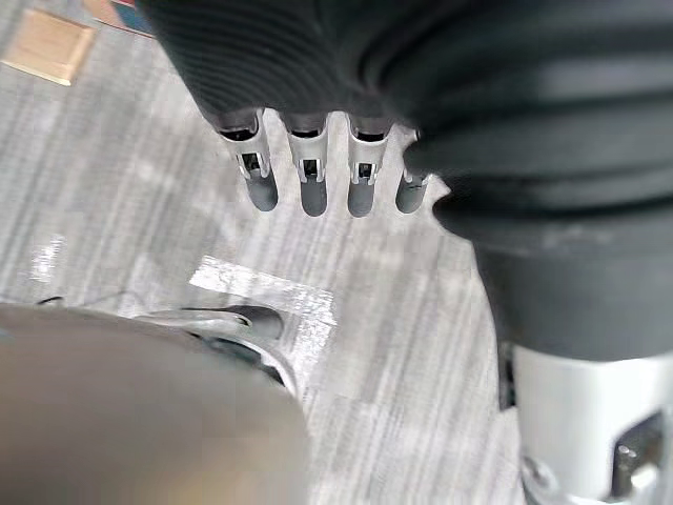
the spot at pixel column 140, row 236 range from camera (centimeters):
53.0
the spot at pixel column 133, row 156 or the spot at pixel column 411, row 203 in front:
spot at pixel column 411, row 203
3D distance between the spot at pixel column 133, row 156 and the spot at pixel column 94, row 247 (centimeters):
16.5
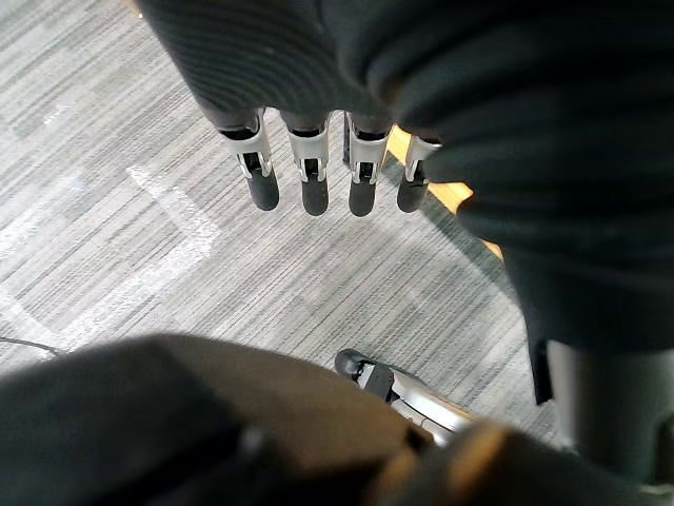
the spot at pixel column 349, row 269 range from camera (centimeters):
59.9
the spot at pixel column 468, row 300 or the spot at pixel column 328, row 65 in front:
spot at pixel column 328, row 65
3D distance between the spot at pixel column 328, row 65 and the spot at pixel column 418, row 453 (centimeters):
9.4
